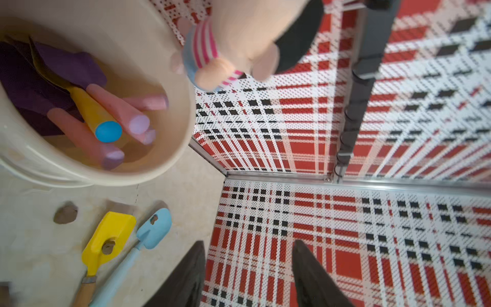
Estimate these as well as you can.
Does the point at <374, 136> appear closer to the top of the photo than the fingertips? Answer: yes
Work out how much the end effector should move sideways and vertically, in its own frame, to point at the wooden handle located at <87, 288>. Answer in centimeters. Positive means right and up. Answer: -27, -24
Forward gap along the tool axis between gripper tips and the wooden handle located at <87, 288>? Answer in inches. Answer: 4
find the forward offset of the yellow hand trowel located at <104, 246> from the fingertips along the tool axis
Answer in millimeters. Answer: 152
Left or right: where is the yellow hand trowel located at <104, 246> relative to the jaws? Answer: left
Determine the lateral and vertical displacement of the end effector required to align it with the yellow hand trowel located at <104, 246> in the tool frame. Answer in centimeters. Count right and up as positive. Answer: -27, -21
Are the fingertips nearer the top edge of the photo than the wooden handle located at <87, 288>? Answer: yes
